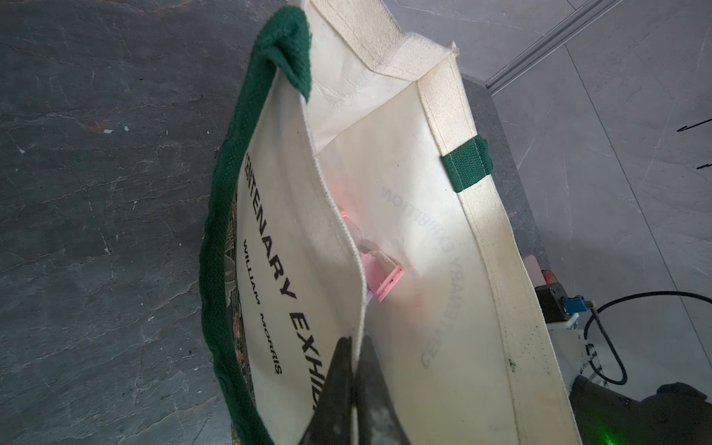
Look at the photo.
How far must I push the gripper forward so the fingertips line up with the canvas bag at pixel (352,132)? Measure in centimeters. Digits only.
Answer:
18.7
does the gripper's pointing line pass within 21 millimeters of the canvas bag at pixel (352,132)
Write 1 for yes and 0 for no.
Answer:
0
